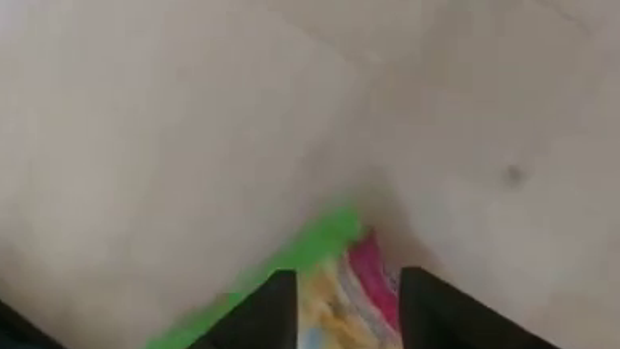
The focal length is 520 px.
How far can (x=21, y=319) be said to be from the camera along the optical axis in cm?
24.3

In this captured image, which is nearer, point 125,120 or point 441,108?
point 441,108

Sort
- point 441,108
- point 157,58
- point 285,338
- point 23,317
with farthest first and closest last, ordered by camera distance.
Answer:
point 23,317 → point 157,58 → point 441,108 → point 285,338

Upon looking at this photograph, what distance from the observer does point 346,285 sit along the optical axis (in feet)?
0.554

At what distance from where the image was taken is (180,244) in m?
0.208

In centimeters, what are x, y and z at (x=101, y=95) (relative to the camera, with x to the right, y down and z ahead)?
(-8.0, -3.0, 19.8)

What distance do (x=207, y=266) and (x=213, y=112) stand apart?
2.49 inches

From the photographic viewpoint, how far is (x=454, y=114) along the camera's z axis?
0.544 feet

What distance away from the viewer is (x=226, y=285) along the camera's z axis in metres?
0.208

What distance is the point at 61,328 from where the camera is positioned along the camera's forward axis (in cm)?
24.1

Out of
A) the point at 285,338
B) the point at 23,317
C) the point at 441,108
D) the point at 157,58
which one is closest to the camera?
the point at 285,338

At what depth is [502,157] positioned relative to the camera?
16.6 centimetres

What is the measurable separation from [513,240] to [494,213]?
0.012 metres

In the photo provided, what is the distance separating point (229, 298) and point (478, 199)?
104mm

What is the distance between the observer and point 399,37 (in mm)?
163

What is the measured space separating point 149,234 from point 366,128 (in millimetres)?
101

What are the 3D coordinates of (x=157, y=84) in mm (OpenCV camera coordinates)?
(-56, -33, 190)

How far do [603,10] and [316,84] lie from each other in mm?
85

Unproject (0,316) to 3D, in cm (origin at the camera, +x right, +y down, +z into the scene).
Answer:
(-14.7, 6.7, 23.8)

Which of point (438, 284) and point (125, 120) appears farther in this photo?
point (125, 120)

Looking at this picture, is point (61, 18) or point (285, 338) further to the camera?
point (61, 18)

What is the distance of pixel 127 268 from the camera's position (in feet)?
0.720

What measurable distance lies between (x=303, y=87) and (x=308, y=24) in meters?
0.020
